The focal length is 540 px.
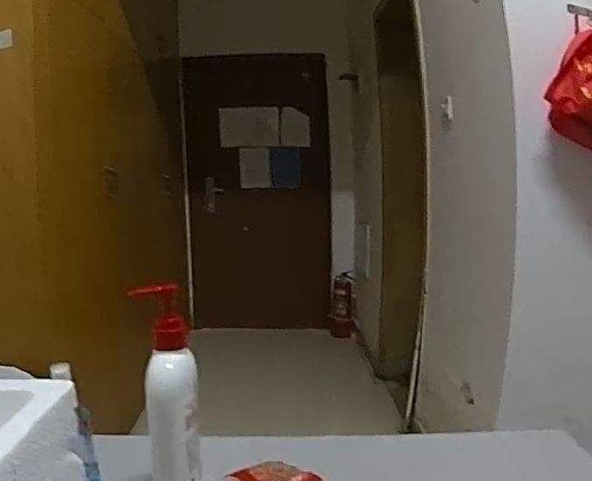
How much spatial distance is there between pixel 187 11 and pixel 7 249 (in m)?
3.034

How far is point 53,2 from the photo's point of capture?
58.60 inches

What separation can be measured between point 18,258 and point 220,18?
3.031 meters

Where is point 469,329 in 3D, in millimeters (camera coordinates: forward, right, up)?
(1679, 570, -261)

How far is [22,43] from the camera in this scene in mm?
1355

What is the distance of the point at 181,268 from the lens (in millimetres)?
3669

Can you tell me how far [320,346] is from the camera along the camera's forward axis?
3.639 meters

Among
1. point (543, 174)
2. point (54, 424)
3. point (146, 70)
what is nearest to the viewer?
point (54, 424)

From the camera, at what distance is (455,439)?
58.9 centimetres

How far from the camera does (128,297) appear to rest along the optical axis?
7.556 ft

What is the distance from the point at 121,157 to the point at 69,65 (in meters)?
0.687

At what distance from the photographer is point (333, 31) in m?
3.907

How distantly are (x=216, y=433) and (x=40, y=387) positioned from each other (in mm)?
2107

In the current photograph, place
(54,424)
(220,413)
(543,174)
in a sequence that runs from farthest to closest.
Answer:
(220,413), (543,174), (54,424)

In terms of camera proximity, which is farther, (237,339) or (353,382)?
(237,339)

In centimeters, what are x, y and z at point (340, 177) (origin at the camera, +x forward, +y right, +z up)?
(401.6, 33.7, 47.4)

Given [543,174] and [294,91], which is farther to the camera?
[294,91]

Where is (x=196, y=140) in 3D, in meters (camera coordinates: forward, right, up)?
(3.944, -0.703, 0.757)

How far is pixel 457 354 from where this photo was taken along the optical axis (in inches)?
69.70

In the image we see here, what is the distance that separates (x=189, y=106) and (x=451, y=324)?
9.046ft

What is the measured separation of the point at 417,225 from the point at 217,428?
4.819 ft

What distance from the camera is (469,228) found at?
170.5 cm

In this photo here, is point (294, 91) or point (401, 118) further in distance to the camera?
point (294, 91)
